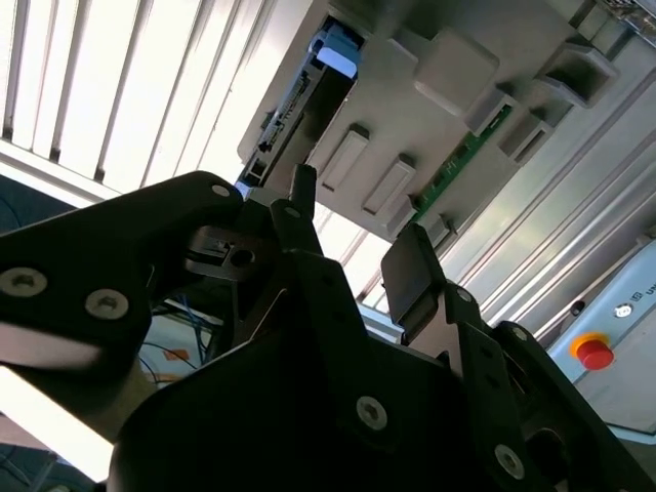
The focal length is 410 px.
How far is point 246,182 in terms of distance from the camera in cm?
19.8

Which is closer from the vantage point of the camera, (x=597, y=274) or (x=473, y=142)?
(x=473, y=142)

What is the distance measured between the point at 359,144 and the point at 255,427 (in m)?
0.291

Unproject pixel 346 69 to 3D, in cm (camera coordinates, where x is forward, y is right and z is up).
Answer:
(16.2, 0.8, 7.0)

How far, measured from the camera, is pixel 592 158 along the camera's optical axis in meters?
0.342

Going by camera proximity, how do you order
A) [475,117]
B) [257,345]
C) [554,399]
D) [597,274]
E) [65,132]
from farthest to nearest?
[597,274]
[65,132]
[475,117]
[554,399]
[257,345]

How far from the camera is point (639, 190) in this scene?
0.355 meters

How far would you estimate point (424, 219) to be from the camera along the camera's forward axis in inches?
14.43

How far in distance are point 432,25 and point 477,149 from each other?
0.095 m

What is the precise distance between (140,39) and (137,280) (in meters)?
0.304

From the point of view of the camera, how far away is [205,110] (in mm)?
332

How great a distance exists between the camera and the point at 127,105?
13.05 inches

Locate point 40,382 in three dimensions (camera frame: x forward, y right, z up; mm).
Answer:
(62, -45, -22)

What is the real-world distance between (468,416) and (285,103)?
0.149 meters

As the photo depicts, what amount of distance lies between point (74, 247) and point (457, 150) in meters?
0.309

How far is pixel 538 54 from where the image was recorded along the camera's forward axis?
0.969 ft

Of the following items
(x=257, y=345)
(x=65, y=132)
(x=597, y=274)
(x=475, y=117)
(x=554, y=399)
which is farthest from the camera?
(x=597, y=274)

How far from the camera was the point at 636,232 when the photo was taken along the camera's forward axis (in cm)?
37.7

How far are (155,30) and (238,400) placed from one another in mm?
321

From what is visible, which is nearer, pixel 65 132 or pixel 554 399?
pixel 554 399

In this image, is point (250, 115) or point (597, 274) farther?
point (597, 274)

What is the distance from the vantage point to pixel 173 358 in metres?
1.512

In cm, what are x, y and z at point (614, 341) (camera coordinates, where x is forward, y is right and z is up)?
(39.6, 28.4, -9.7)
